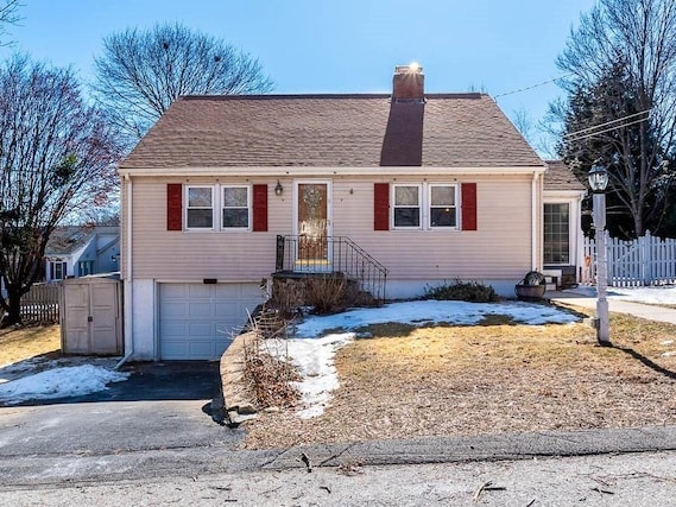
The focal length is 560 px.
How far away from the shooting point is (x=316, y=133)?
15.1 meters

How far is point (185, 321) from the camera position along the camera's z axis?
1426cm

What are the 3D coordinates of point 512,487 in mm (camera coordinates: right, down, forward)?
(1089, 1460, 3532)

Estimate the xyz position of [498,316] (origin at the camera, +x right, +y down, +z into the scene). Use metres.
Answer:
(3.07, 1.20, 10.82)

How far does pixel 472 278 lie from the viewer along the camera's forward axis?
13.7 metres

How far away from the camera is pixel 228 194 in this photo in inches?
546

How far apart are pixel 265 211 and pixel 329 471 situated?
1026cm

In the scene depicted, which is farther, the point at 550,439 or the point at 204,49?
the point at 204,49

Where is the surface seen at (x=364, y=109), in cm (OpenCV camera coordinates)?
(76, -419, 1647)

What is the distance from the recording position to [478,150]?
1409cm

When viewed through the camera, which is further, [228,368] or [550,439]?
[228,368]

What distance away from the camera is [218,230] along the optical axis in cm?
1378

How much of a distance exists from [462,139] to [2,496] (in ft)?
42.6

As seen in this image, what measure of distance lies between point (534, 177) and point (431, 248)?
2.96 m

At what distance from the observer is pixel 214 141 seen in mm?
14718

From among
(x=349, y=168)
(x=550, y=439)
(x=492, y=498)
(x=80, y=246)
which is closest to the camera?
(x=492, y=498)

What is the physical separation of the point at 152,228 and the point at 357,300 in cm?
541

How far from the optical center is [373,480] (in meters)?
3.73

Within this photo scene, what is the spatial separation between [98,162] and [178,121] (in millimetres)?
6595

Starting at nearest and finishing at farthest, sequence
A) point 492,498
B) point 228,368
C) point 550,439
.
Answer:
point 492,498, point 550,439, point 228,368

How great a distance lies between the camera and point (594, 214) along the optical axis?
7913 millimetres

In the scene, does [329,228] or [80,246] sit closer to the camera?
[329,228]

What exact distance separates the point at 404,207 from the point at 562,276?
18.4 ft
